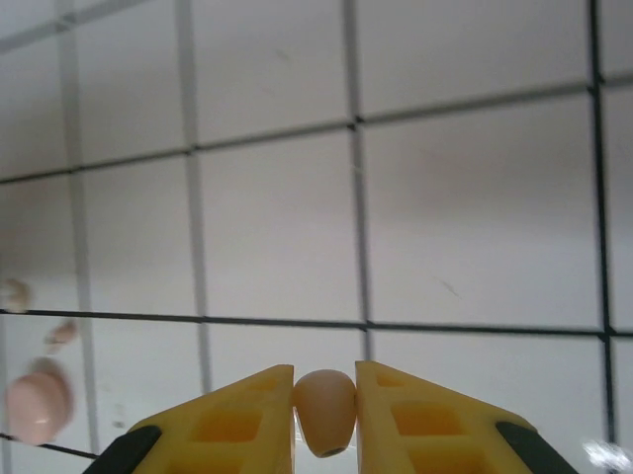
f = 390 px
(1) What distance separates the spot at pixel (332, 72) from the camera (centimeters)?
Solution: ~19.4 cm
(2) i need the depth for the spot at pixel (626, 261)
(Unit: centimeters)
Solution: ~15.2 cm
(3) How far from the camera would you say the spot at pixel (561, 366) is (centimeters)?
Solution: ~16.2 cm
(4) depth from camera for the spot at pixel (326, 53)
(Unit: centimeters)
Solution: ~19.5 cm
